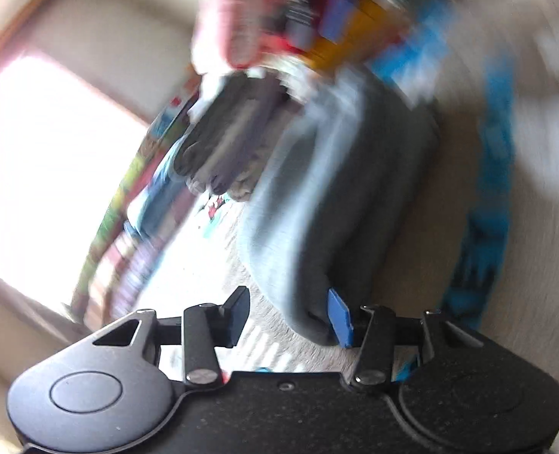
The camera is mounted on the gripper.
Question: From where the camera sits, does the point at x=431, y=349 lie nearer than the patterned bed cover located at x=217, y=256?
Answer: Yep.

Question: What's the depth of the point at x=75, y=293 in this frame? No need to be exact.
Answer: 1.35 metres.

Question: Give the depth of the point at x=453, y=334 relative to the camera. No need to be exact.
Answer: 0.07 metres.

Question: What distance is the point at x=192, y=199 from the camera at? No need to be exact.
Answer: 1.19 metres.

Question: Could you work out the distance between the patterned bed cover located at x=217, y=256 and the point at x=431, y=349? No need to be exact.
Answer: 0.52 metres.

